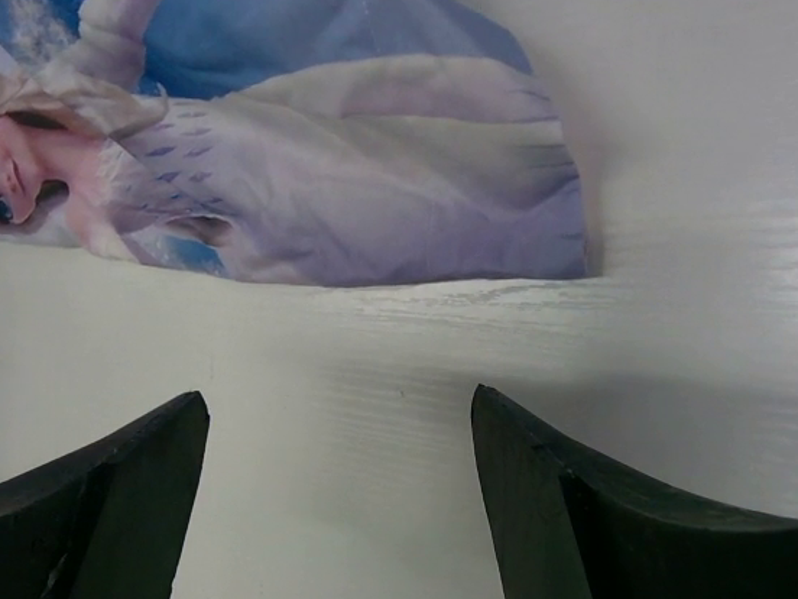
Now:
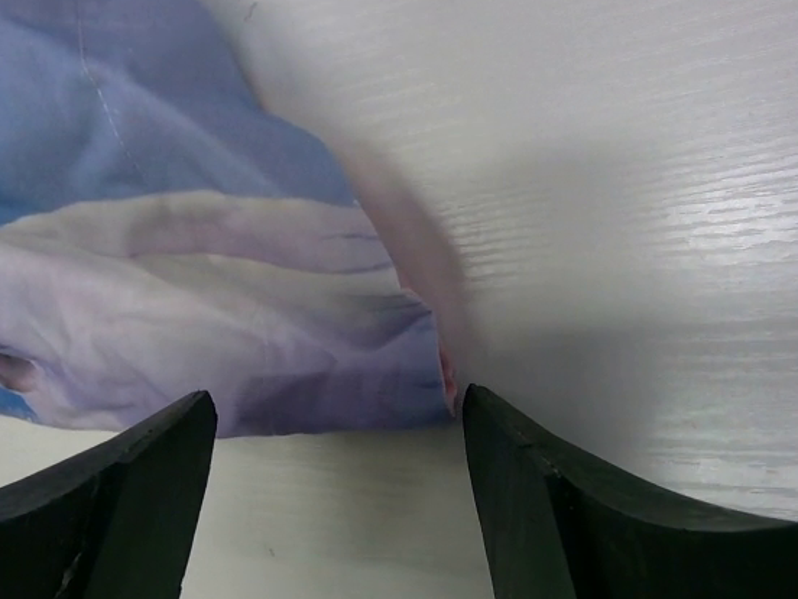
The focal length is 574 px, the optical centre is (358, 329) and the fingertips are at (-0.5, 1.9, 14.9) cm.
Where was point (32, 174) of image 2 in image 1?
[290, 38]
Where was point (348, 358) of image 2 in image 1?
[500, 219]
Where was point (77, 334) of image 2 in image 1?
[279, 189]
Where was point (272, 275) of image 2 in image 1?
[455, 132]
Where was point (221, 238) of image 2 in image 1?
[421, 99]
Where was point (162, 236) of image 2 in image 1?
[374, 96]
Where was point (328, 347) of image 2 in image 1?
[484, 210]
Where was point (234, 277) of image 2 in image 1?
[421, 137]
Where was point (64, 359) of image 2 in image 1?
[265, 208]
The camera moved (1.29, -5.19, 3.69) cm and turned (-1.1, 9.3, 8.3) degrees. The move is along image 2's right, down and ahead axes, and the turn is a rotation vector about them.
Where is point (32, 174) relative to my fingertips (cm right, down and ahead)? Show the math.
Same point in image 1: (290, 38)
Lens distortion: small
Without the rotation = (290, 38) rotated by (1.1, -9.3, -8.3) degrees = (147, 33)
Parallax in y = 33 - 174 = -141 px
Pixels from centre = 33 - 329 = -296 px
Depth = (focal length * move down - pixels from centre * move ahead) / parallax = (574 * (-5.19) - (-296) * 3.69) / (-141) = (-2979.06 - (-1092.24)) / (-141) = -1886.82 / (-141) = 13.4 cm
Right of the camera = (x - centre x) * depth / focal length = (32 - 358) * 13.4 / 574 = -7.6 cm
Down from the camera = (y - centre y) * depth / focal length = (174 - 329) * 13.4 / 574 = -3.6 cm
Offset = (right, down, depth) - fingertips = (-7.6, -3.6, 13.4) - (-0.5, 1.9, 14.9) = (-7.1, -5.5, -1.5) cm
Would closing now pinch that exact spot? no
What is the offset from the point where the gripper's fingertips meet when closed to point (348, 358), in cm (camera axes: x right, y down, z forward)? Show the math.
Same point in image 1: (500, 219)
Lens distortion: small
Without the rotation = (500, 219) rotated by (1.1, -9.3, -8.3) degrees = (387, 198)
Parallax in y = 198 - 358 = -160 px
Pixels from centre = 198 - 329 = -131 px
Depth = (focal length * move down - pixels from centre * move ahead) / parallax = (574 * (-5.19) - (-131) * 3.69) / (-160) = (-2979.06 - (-483.39)) / (-160) = -2495.67 / (-160) = 15.6 cm
Right of the camera = (x - centre x) * depth / focal length = (348 - 358) * 15.6 / 574 = -0.3 cm
Down from the camera = (y - centre y) * depth / focal length = (358 - 329) * 15.6 / 574 = 0.8 cm
Offset = (right, down, depth) - fingertips = (-0.3, 0.8, 15.6) - (-0.5, 1.9, 14.9) = (0.2, -1.1, 0.7) cm
Would closing now pinch that exact spot? maybe
